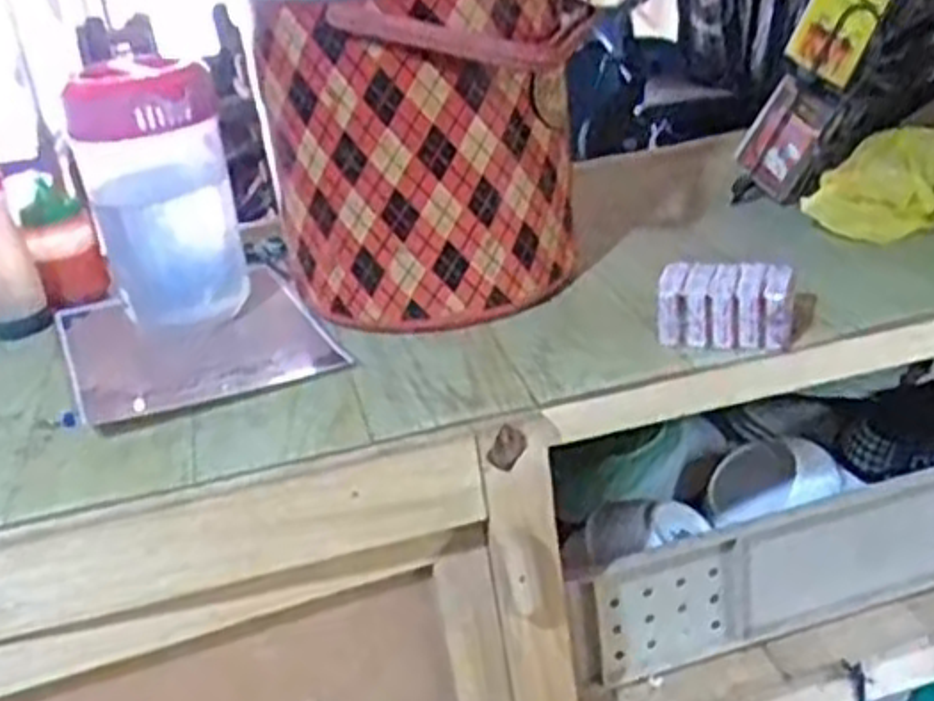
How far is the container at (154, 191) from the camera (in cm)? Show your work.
Endpoints: (131, 56), (179, 325)
Actual size ≈ 24.9 cm
Apparent size = √((179 − 131)² + (325 − 56)²) = 273 px
Focal length ≈ 1070 px
Distance = focal length × actual size / apparent size = 1070 × 24.9 / 273 = 97.6 cm
